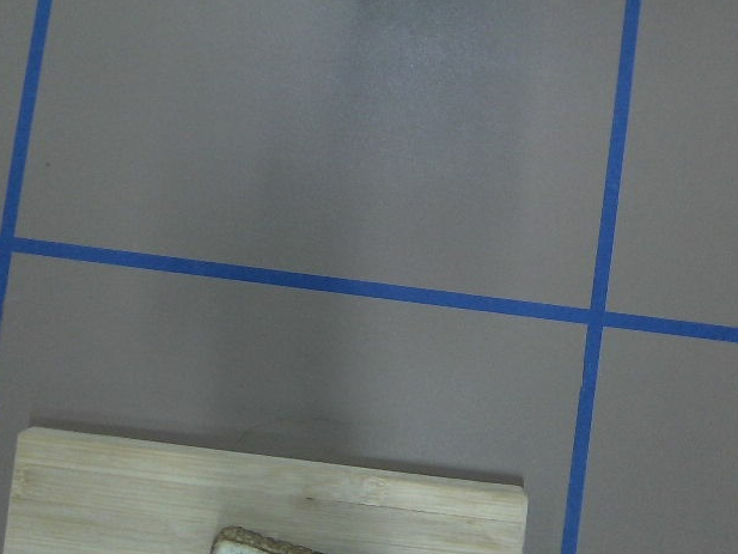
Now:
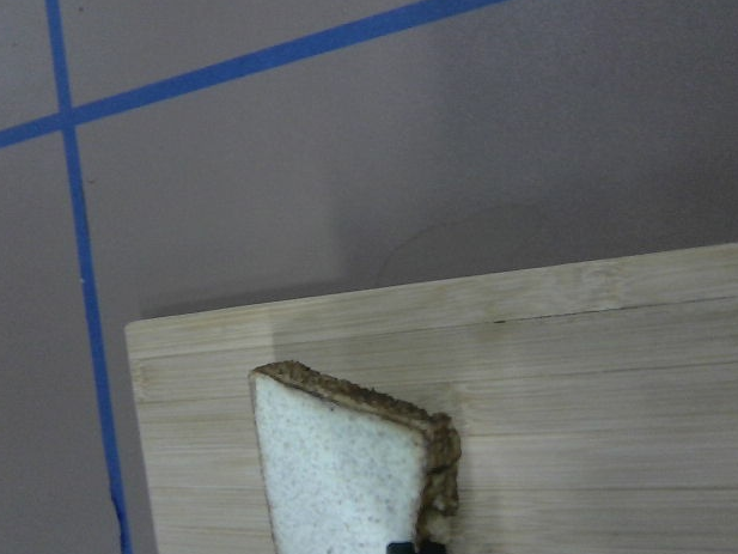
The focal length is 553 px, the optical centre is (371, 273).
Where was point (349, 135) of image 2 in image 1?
[243, 341]
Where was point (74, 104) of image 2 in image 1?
[16, 235]
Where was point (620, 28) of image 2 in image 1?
[420, 337]
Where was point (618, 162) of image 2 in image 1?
[401, 413]
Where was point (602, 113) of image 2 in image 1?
[399, 382]
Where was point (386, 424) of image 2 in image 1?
out of view
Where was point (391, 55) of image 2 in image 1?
[286, 300]
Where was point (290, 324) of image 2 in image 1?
[165, 467]
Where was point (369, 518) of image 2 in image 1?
out of view
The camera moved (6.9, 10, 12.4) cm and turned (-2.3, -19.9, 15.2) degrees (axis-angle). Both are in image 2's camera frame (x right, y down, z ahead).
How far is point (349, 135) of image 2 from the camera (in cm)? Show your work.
Same point in image 1: (243, 341)
Lens distortion: small
With the camera's turn undone = (243, 341) rotated by (2.3, 19.9, -15.2) degrees = (455, 323)
Parallax in y = 323 - 135 = 188 px
Pixels from centre = 323 - 273 = 50 px
Depth = (focal length × move down - pixels from centre × move ahead) / parallax = (553 × 10 - 50 × 12.4) / 188 = (5530 - 620) / 188 = 4910 / 188 = 26.1 cm
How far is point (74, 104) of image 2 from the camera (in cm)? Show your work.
Same point in image 1: (16, 235)
Lens distortion: small
With the camera's turn undone = (16, 235) rotated by (2.3, 19.9, -15.2) degrees = (243, 278)
Parallax in y = 278 - 104 = 174 px
Pixels from centre = 278 - 273 = 5 px
Depth = (focal length × move down - pixels from centre × move ahead) / parallax = (553 × 10 - 5 × 12.4) / 174 = (5530 - 62) / 174 = 5468 / 174 = 31.4 cm
